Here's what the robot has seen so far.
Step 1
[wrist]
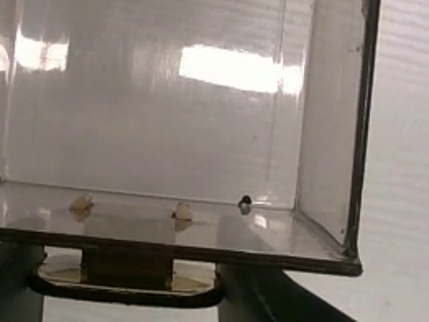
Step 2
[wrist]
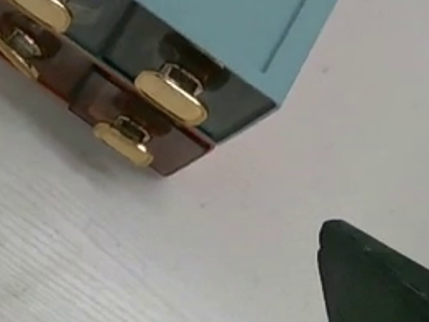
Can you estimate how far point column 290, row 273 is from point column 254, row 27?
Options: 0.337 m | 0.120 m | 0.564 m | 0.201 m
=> 0.201 m
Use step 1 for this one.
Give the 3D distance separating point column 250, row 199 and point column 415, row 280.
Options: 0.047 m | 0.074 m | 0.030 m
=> 0.074 m
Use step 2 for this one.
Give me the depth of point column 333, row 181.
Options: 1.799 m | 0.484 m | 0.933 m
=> 0.484 m
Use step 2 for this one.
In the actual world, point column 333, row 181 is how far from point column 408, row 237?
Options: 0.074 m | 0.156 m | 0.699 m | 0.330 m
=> 0.074 m
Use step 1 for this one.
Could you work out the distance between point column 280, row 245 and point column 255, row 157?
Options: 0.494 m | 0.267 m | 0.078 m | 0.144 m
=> 0.144 m
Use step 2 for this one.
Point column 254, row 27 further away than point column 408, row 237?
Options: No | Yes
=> No
